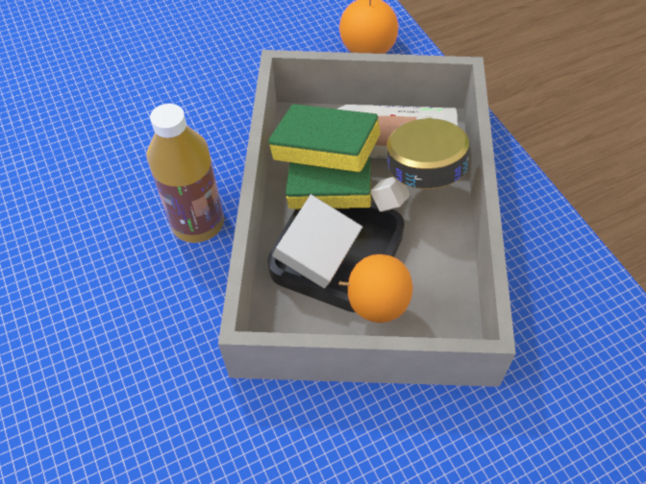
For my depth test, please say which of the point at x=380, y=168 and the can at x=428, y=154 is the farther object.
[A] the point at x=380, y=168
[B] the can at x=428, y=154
A
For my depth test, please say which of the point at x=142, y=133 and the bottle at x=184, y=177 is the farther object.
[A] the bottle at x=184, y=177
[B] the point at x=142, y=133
B
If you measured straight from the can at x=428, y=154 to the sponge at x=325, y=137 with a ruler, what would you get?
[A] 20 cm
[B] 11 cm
B
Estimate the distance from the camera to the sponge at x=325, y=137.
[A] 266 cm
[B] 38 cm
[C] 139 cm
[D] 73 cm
D
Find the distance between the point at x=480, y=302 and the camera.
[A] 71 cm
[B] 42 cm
A
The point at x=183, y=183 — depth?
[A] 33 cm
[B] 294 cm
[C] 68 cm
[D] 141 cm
C
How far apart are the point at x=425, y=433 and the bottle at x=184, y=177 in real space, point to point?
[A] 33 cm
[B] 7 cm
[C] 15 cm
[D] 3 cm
A
